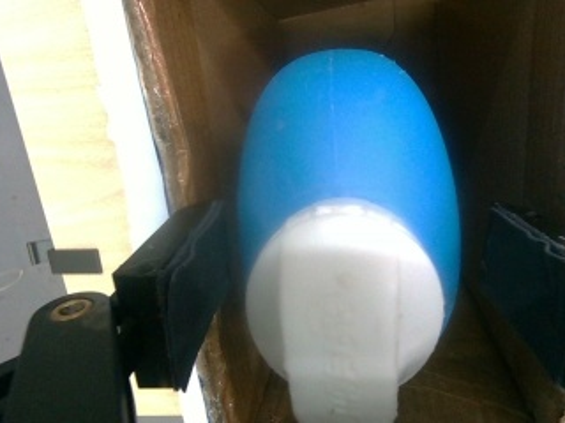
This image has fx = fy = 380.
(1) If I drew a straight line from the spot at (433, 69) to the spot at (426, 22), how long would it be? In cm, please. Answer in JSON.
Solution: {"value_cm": 2.7}
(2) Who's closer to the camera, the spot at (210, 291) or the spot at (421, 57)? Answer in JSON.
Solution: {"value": "spot at (210, 291)"}
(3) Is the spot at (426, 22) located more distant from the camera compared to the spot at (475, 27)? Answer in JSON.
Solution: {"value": true}
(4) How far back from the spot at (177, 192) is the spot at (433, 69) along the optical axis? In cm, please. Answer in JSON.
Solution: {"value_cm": 12.5}
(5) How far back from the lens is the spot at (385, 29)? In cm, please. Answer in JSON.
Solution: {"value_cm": 21.9}
